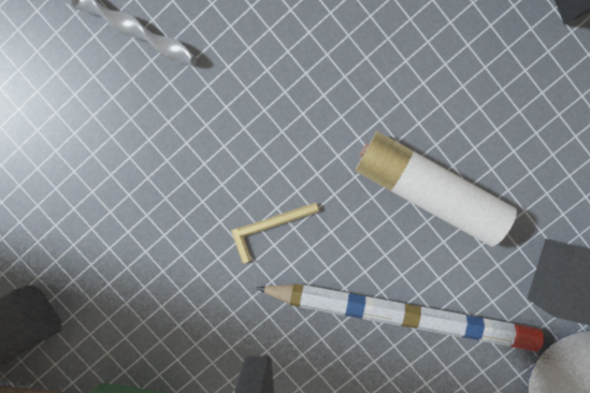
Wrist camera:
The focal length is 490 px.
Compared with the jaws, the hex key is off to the left.
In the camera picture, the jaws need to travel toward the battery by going up.
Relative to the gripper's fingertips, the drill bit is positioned 4.3 inches to the left, 3.4 inches up and 4.7 inches forward.
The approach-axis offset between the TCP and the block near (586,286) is 2.9 inches.
